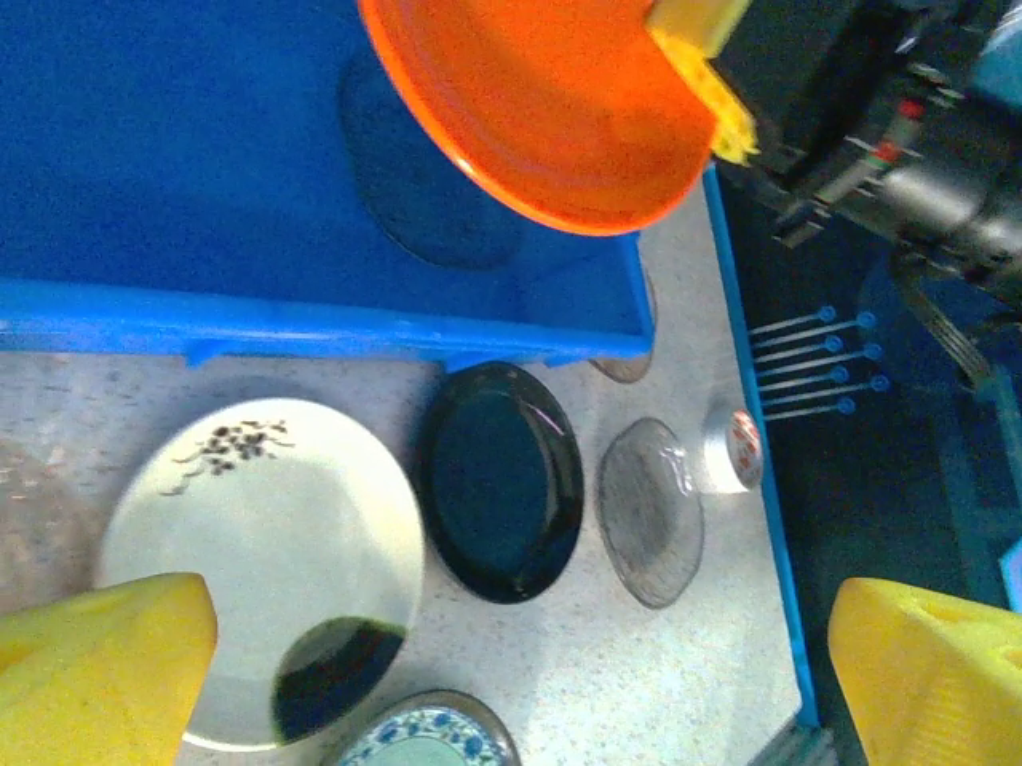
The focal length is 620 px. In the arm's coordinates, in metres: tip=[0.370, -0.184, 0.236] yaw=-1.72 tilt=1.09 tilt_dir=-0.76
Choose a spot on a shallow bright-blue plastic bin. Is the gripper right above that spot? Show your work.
Shallow bright-blue plastic bin: at (182, 214)
Spot straight below the gripper: (94, 598)
Error right in the image ≈ 0.000 m
Error up in the image ≈ 0.170 m
Image right, in the arm's axes = (cos(yaw), sin(yaw)) = (cos(-1.72), sin(-1.72)) = (-0.149, -0.989)
Image up, in the arm's axes = (-sin(yaw), cos(yaw)) = (0.989, -0.149)
Move = error right * image right + error up * image up = 0.000 * (-0.149, -0.989) + 0.170 * (0.989, -0.149) = (0.168, -0.025) m
Target = tip + move = (0.370, -0.184) + (0.168, -0.025) = (0.538, -0.209) m
Distance to move = sqrt(0.168^2 + (-0.025)^2) = 0.170 m
Lined up (within 0.02 m)? 0.170 >= 0.02, so no
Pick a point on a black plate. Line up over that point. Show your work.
Black plate: at (499, 466)
Spot straight below the gripper: (94, 598)
Error right in the image ≈ 0.210 m
Error up in the image ≈ 0.084 m
Image right, in the arm's axes = (cos(yaw), sin(yaw)) = (cos(-1.72), sin(-1.72)) = (-0.149, -0.989)
Image up, in the arm's axes = (-sin(yaw), cos(yaw)) = (0.989, -0.149)
Move = error right * image right + error up * image up = 0.210 * (-0.149, -0.989) + 0.084 * (0.989, -0.149) = (0.052, -0.220) m
Target = tip + move = (0.370, -0.184) + (0.052, -0.220) = (0.422, -0.404) m
Distance to move = sqrt(0.052^2 + (-0.220)^2) = 0.226 m
Lined up already (within 0.02 m)? 0.226 >= 0.02, so no
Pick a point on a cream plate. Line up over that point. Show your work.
Cream plate: at (275, 498)
Spot straight below the gripper: (94, 598)
Error right in the image ≈ 0.067 m
Error up in the image ≈ 0.046 m
Image right, in the arm's axes = (cos(yaw), sin(yaw)) = (cos(-1.72), sin(-1.72)) = (-0.149, -0.989)
Image up, in the arm's axes = (-sin(yaw), cos(yaw)) = (0.989, -0.149)
Move = error right * image right + error up * image up = 0.067 * (-0.149, -0.989) + 0.046 * (0.989, -0.149) = (0.036, -0.073) m
Target = tip + move = (0.370, -0.184) + (0.036, -0.073) = (0.406, -0.257) m
Distance to move = sqrt(0.036^2 + (-0.073)^2) = 0.081 m
Lined up already (within 0.02 m)? 0.081 >= 0.02, so no
